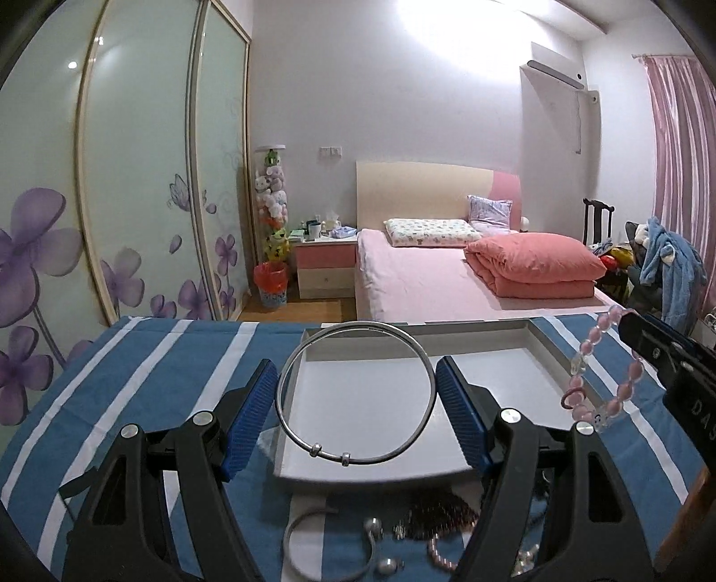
### closer to camera: pixel 289,216 or the patterned pillow at pixel 430,233? Answer in a sentence.
The patterned pillow at pixel 430,233 sits closer.

### At which pixel can you see the pink nightstand, and how far away, in metres?
326,267, 2.0 m

### Do you see a bed anywhere?
yes

### Locate a folded salmon-pink quilt and estimate the distance from the camera (metres).
535,269, 1.1 m

